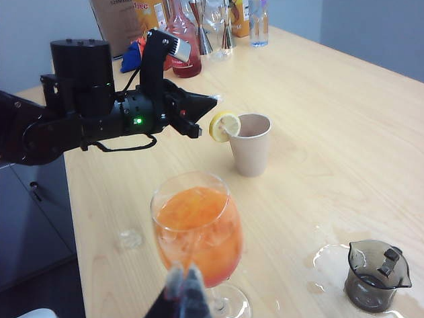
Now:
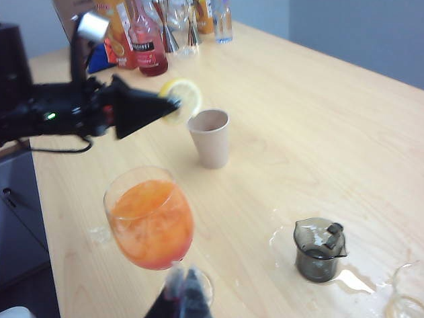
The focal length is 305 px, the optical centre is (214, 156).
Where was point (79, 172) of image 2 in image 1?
[110, 171]
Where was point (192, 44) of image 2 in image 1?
[226, 46]
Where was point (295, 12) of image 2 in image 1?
[329, 20]
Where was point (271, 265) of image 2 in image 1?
[316, 288]
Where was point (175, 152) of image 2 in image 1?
[209, 156]
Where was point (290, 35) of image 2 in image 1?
[321, 43]
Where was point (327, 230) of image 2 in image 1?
[384, 254]
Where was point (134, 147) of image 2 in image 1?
[166, 149]
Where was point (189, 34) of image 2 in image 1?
[224, 37]
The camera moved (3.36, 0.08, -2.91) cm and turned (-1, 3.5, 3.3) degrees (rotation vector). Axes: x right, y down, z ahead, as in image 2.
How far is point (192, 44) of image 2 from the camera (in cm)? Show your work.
In image 1: (226, 46)
Lens distortion: small
With the camera's turn undone = (226, 46) rotated by (1, -3.5, -3.3) degrees = (201, 40)
Parallax in x = 201 − 192 = 9 px, too small to triangulate
Depth ≈ 105.5 cm
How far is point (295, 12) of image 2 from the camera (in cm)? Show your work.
In image 1: (329, 20)
Lens distortion: small
With the camera's turn undone = (329, 20) rotated by (1, -3.5, -3.3) degrees = (301, 11)
Parallax in x = 301 − 295 = 6 px, too small to triangulate
Depth ≈ 246.6 cm
